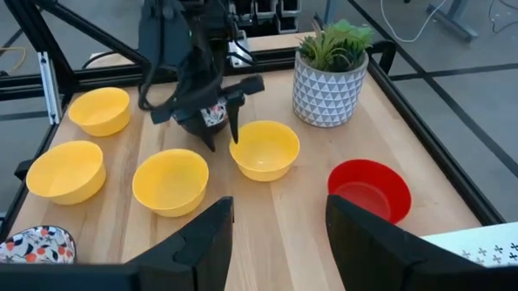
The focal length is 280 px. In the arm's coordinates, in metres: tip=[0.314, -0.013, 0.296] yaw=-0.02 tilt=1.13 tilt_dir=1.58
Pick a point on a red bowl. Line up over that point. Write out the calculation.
Red bowl: pixel (364, 181)
Going straight down, the gripper lands: below the picture
Offset right in the picture: about 0.160 m
Offset up in the picture: about 0.234 m
Picture right, in the arm's axes = (cos(yaw), sin(yaw)) = (cos(-0.02), sin(-0.02)) = (1.000, -0.020)
Picture up, in the arm's axes = (-sin(yaw), cos(yaw)) = (0.020, 1.000)
Move = offset right * picture right + offset up * picture up = 0.160 * (1.000, -0.020) + 0.234 * (0.020, 1.000) = (0.165, 0.231) m
Target = tip + move = (0.314, -0.013) + (0.165, 0.231) = (0.479, 0.218) m
Length of the move = sqrt(0.165^2 + 0.231^2) = 0.284 m
Already lined up (within 0.02 m)? 0.284 >= 0.02, so no
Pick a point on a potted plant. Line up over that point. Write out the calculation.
Potted plant: pixel (331, 55)
Going straight down, the gripper lands: below the picture
Offset right in the picture: about 0.118 m
Offset up in the picture: about 0.396 m
Picture right, in the arm's axes = (cos(yaw), sin(yaw)) = (cos(-0.02), sin(-0.02)) = (1.000, -0.020)
Picture up, in the arm's axes = (-sin(yaw), cos(yaw)) = (0.020, 1.000)
Move = offset right * picture right + offset up * picture up = 0.118 * (1.000, -0.020) + 0.396 * (0.020, 1.000) = (0.126, 0.394) m
Target = tip + move = (0.314, -0.013) + (0.126, 0.394) = (0.440, 0.381) m
Length of the move = sqrt(0.126^2 + 0.394^2) = 0.414 m
Already lined up (within 0.02 m)? 0.414 >= 0.02, so no
